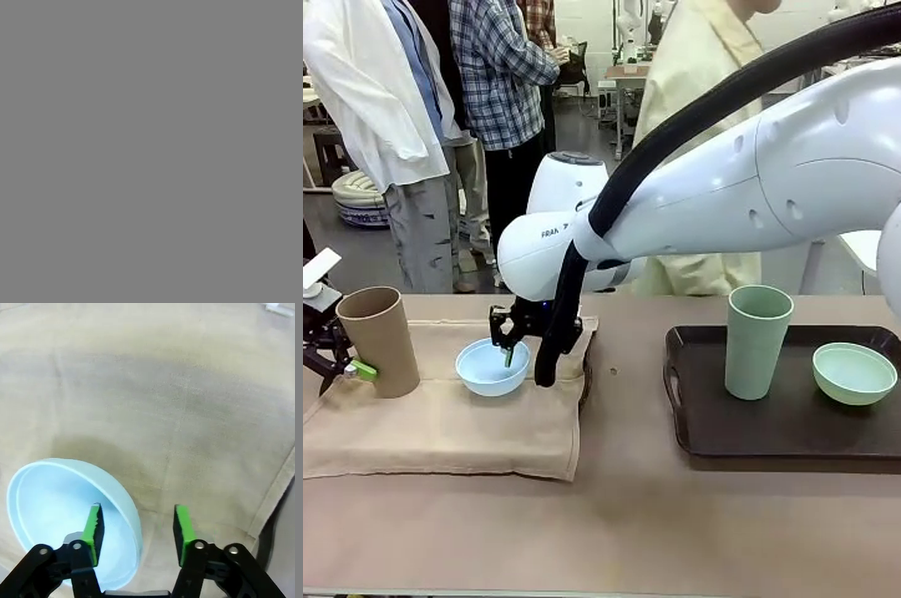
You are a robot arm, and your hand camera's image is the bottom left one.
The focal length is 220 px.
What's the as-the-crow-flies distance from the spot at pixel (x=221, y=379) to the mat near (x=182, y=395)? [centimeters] 2.8 centimeters.
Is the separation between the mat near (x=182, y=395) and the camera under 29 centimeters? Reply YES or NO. YES.
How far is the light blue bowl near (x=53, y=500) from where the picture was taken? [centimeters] 16.6 centimeters.
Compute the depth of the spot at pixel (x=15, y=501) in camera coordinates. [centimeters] 15.4 centimeters.
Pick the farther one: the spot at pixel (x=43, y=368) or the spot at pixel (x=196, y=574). The spot at pixel (x=43, y=368).
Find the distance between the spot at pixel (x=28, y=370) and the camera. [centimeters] 16.8 centimeters.
